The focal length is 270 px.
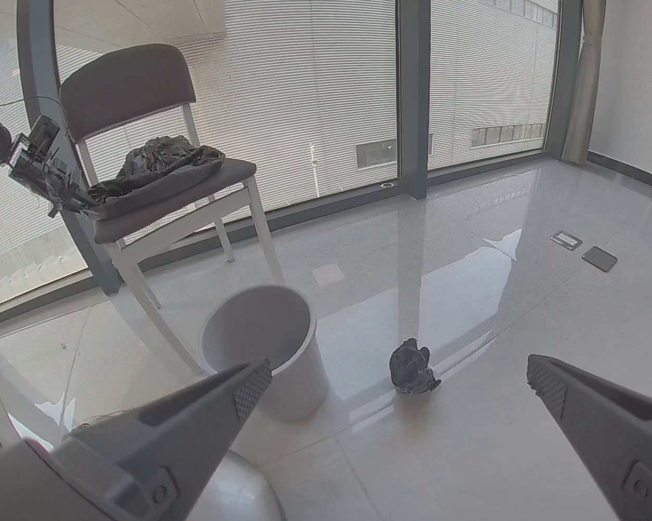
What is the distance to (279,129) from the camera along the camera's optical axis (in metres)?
1.087

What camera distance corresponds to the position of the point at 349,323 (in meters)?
0.776

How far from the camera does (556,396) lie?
6.3 cm

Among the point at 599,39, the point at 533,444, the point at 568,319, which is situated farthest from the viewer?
the point at 599,39

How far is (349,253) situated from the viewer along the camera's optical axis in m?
1.039

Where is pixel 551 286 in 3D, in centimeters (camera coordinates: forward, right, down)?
(69.2, 73.1, 10.8)

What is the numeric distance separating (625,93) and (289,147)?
96.82 inches

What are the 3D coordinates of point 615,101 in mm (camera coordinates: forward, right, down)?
(1059, 2148, -1201)

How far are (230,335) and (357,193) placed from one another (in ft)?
3.062

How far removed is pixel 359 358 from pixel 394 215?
0.735m

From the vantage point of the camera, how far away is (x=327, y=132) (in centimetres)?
115.6

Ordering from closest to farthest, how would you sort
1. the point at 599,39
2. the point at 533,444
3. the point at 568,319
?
1. the point at 533,444
2. the point at 568,319
3. the point at 599,39

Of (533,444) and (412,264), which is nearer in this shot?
(533,444)

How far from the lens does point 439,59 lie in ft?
3.491

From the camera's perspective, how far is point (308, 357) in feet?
1.560

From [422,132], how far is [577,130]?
1.498m

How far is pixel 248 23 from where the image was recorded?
81.6 centimetres

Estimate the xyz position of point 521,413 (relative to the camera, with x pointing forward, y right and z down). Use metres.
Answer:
(0.460, 0.405, 0.359)

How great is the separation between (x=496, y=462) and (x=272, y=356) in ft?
1.854

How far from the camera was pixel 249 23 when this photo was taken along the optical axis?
0.816 m

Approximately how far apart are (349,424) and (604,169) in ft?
8.248

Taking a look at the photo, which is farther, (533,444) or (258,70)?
(258,70)

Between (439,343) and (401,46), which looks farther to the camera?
(401,46)
